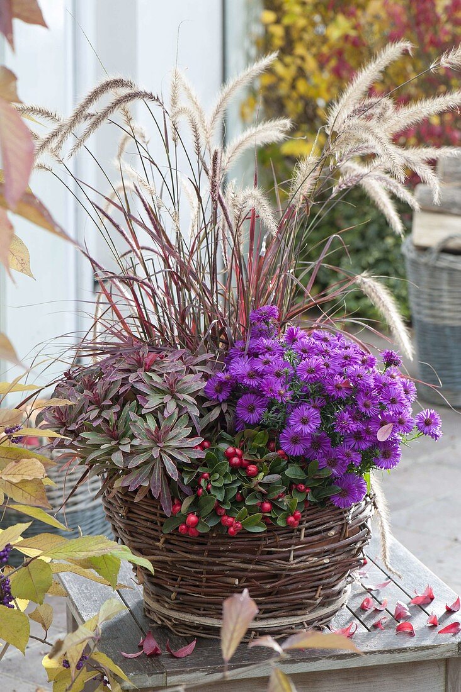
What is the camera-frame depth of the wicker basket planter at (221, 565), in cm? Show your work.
Opposite edges: (111, 528), (371, 535)
True size across the view ≈ 29.3 cm
Size in the image = √((371 − 111)² + (535 − 528)²) = 260 px
Focal length ≈ 1640 px
Distance = focal length × true size / size in the image = 1640 × 29.3 / 260 = 184.8 cm
